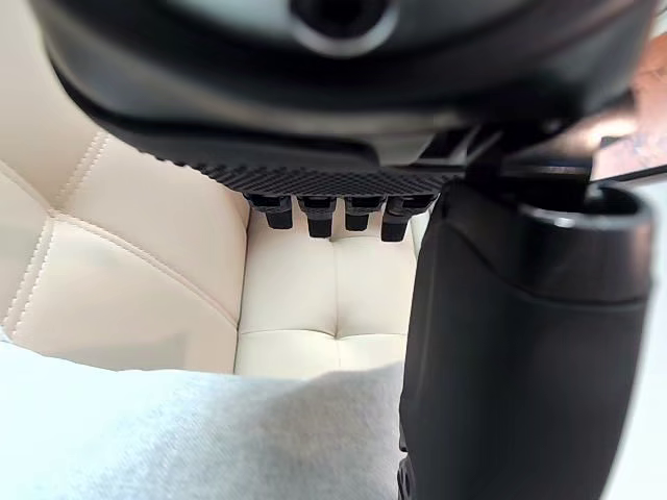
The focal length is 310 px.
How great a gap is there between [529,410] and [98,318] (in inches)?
13.79

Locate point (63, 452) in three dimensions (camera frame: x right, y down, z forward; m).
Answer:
(-0.069, 0.045, 0.074)

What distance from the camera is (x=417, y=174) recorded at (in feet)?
0.208

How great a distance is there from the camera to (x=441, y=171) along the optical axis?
6.0 cm

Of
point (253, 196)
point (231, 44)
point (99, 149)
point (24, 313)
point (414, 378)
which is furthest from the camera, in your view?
point (99, 149)

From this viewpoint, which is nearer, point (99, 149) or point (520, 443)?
point (520, 443)

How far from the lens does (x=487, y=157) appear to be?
52 millimetres

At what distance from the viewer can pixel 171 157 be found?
6.2 centimetres

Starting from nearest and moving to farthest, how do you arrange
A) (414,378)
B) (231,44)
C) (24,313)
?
(231,44) → (414,378) → (24,313)

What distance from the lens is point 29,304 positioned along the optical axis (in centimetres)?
23.7

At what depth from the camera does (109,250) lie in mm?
306

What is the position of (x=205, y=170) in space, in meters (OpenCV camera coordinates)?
(-0.032, -0.022, 0.069)

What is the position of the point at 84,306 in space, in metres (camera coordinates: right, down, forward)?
(-0.233, 0.036, 0.276)

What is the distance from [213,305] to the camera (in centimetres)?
47.1

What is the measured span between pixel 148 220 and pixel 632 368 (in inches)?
16.42

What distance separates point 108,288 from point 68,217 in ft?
0.236

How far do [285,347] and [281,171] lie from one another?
0.492 metres

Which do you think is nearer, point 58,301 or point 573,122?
point 573,122

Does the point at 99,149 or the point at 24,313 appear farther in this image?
the point at 99,149

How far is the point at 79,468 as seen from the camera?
2.85 inches

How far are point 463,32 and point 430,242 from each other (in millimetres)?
35

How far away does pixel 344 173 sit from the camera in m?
0.071

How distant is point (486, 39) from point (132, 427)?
107 millimetres
